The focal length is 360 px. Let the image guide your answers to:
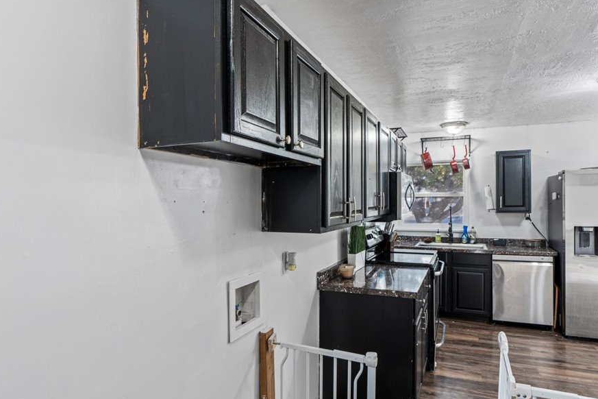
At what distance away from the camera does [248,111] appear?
1.15 meters

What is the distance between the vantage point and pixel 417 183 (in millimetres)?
5342

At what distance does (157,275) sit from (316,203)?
0.81 m

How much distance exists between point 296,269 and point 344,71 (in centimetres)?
153

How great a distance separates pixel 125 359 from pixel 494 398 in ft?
8.90

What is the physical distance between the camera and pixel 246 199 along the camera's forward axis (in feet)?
5.70

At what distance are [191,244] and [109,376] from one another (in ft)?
1.58

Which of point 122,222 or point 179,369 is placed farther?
point 179,369

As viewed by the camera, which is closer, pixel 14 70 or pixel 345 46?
pixel 14 70

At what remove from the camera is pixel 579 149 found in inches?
175

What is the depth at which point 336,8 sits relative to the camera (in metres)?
1.87

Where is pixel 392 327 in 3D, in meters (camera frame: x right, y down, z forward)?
(0.61, 0.82, 2.34)

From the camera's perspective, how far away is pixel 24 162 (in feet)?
2.85

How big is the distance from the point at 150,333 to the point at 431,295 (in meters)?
2.60

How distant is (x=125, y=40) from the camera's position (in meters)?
1.13

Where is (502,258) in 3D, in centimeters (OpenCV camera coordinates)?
(245, 71, 428)

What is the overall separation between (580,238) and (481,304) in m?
1.32

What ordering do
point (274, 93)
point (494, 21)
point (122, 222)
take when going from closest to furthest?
1. point (122, 222)
2. point (274, 93)
3. point (494, 21)

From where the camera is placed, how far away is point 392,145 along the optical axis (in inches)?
143

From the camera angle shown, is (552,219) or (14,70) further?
(552,219)

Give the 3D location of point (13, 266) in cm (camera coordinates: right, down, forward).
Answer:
(-64, 15, 85)

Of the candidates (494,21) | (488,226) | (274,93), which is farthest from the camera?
(488,226)

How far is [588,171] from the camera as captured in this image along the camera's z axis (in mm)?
3769
